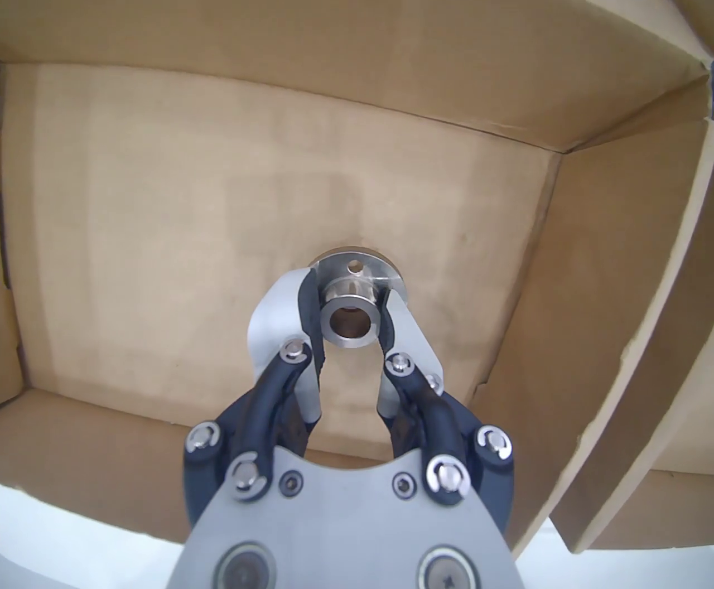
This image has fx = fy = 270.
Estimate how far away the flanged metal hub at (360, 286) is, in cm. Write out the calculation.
Actual size ~ 4.8 cm
Edges: (354, 247), (369, 343)
Size in the image = sqrt((369 - 354)**2 + (343 - 247)**2) = 97 px
Distance = focal length * actual size / size in the image = 270 * 4.8 / 97 = 13.4 cm
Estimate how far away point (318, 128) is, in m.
0.12
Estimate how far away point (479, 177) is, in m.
0.13
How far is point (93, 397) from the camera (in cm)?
16.6
